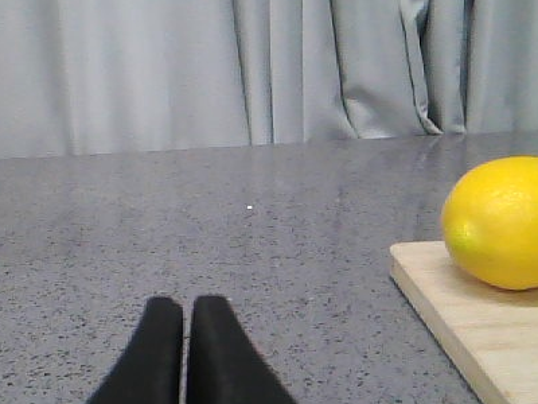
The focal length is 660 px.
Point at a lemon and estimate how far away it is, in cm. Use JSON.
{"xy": [523, 218], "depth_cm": 30.5}
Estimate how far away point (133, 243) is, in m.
0.470
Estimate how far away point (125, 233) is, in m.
0.491
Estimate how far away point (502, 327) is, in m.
0.300
